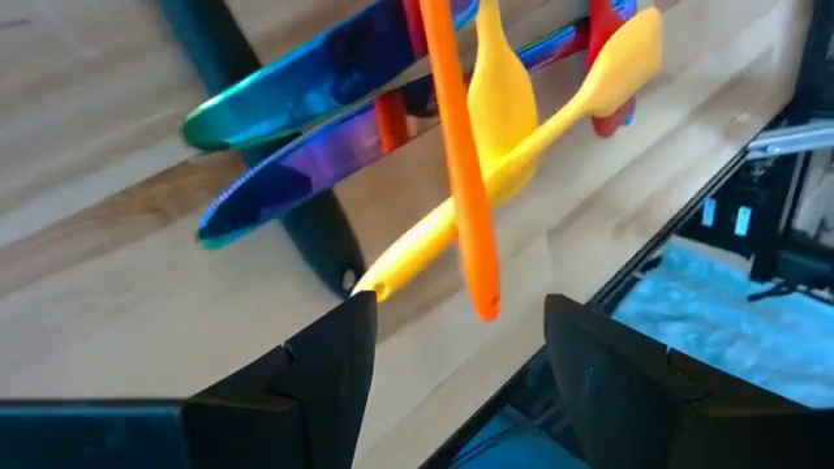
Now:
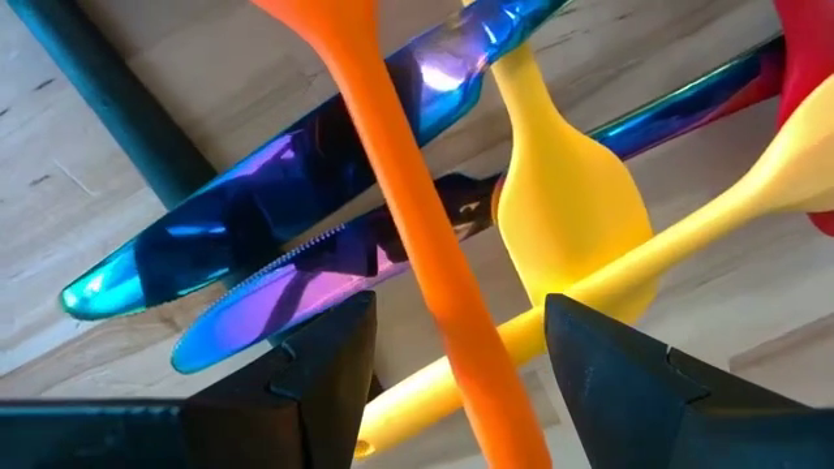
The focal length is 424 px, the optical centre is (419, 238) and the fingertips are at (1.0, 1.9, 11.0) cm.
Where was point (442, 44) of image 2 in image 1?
out of view
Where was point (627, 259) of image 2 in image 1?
[531, 139]
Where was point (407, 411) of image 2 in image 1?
[411, 257]
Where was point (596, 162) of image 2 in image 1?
[517, 70]
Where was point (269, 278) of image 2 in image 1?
[293, 154]
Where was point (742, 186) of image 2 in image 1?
[579, 96]
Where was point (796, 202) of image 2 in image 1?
[597, 108]
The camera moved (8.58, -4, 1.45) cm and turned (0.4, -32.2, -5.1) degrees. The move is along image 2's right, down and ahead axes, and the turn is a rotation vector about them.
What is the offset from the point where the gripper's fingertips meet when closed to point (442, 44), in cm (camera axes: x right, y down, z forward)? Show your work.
Match in image 1: out of view, so can't triangulate
Depth by eye ≈ 9.1 cm
Right of the camera = (x - centre x) × depth / focal length = (442 - 419) × 9.1 / 424 = 0.5 cm
Down from the camera = (y - centre y) × depth / focal length = (44 - 238) × 9.1 / 424 = -4.2 cm
From the fingertips = (right, down, depth) - fingertips = (0.5, -4.2, 9.1) - (1.0, 1.9, 11.0) = (-0.5, -6.1, -1.9) cm
Between the fingers? no
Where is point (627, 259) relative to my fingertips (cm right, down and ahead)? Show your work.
Match in image 1: (531, 139)
Lens distortion: small
Corrected for the turn = (531, 139) rotated by (-0.4, 32.2, 5.1) degrees = (887, 129)
Shift in x = 887 - 627 = 260 px
Pixels from centre = 887 - 419 = 468 px
Depth = (focal length × move right - pixels from centre × move ahead) / shift = (424 × 8.58 - 468 × 1.45) / 260 = (3637.92 - 678.6) / 260 = 2959.32 / 260 = 11.4 cm
Right of the camera = (x - centre x) × depth / focal length = (627 - 419) × 11.4 / 424 = 5.6 cm
Down from the camera = (y - centre y) × depth / focal length = (259 - 238) × 11.4 / 424 = 0.6 cm
From the fingertips = (right, down, depth) - fingertips = (5.6, 0.6, 11.4) - (1.0, 1.9, 11.0) = (4.6, -1.3, 0.4) cm
Between the fingers? maybe
